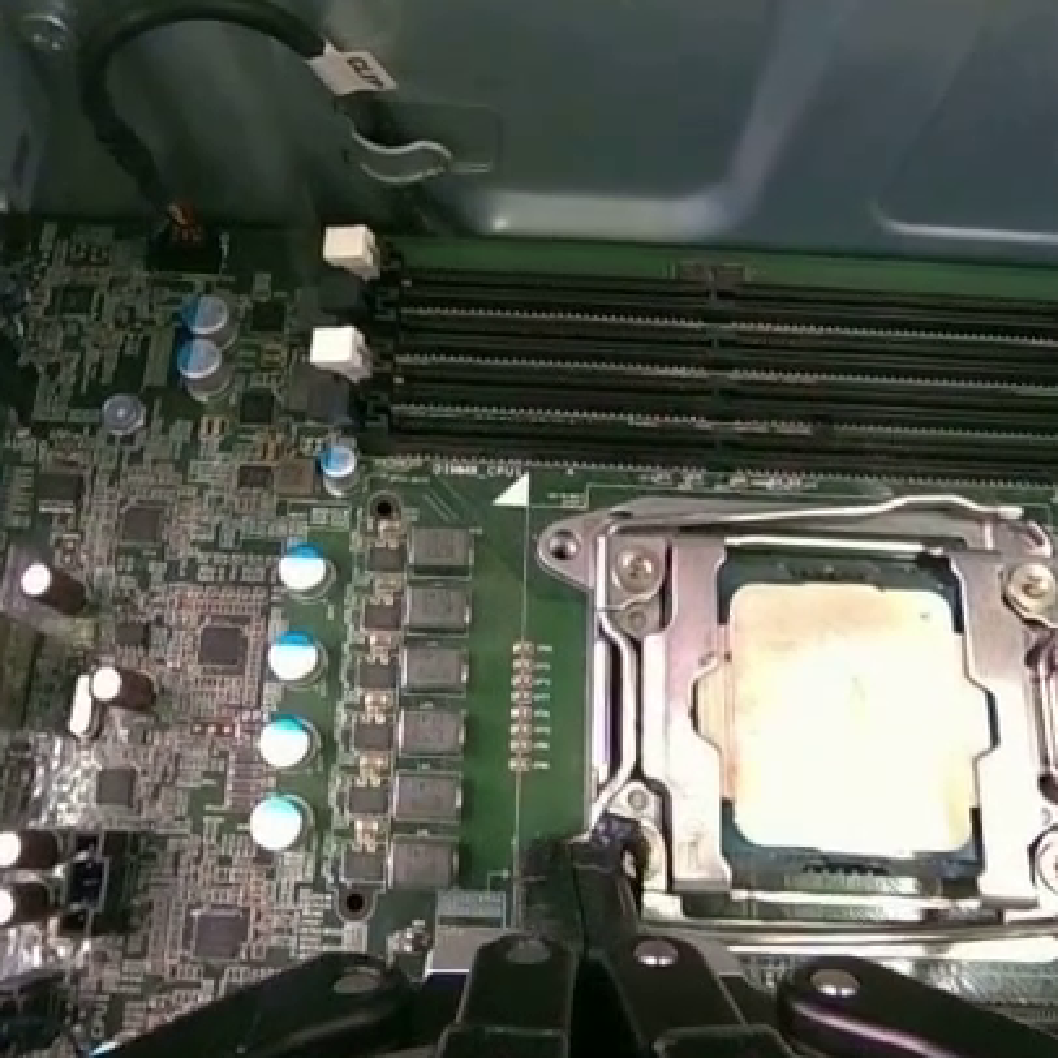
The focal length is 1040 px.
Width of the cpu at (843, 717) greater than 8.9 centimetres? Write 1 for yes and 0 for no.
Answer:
0
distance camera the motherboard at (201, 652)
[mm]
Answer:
178
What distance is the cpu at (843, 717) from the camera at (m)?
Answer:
0.171
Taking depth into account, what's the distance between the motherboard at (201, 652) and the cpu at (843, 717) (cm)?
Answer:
10.9
